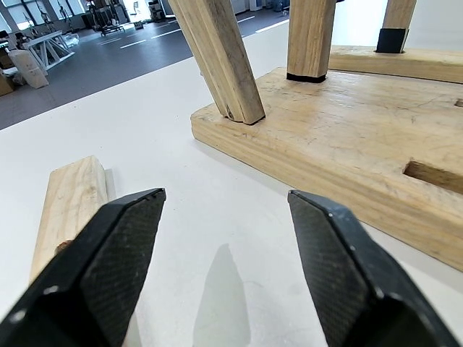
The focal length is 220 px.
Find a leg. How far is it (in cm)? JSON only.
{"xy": [206, 21], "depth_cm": 12.7}
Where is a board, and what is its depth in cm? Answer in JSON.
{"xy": [343, 139], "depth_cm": 14.1}
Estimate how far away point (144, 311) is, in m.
0.11
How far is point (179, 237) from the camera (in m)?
0.14
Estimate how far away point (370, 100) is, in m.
0.17
